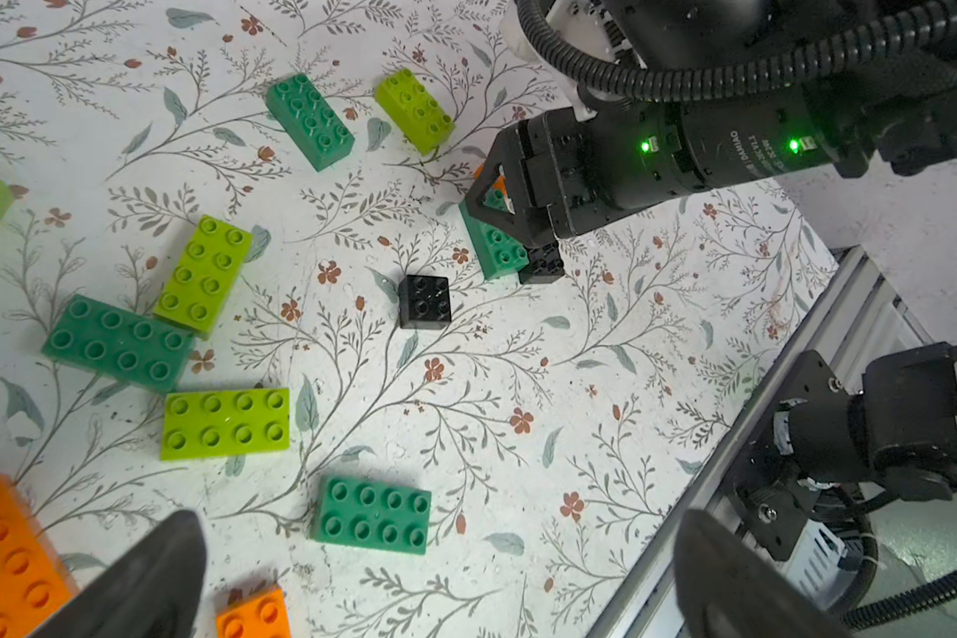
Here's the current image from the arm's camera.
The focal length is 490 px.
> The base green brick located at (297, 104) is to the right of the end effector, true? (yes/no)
No
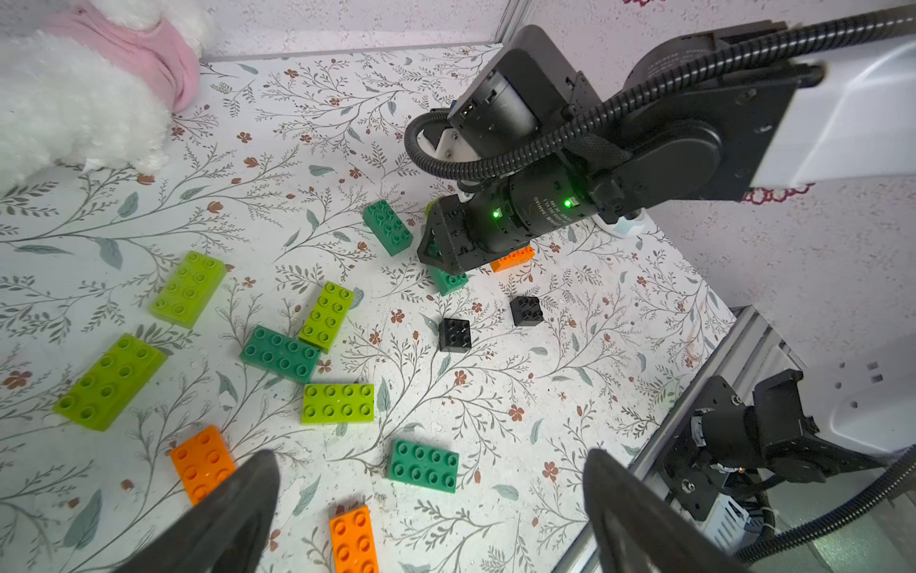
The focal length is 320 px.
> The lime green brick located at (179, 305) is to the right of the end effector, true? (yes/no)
No
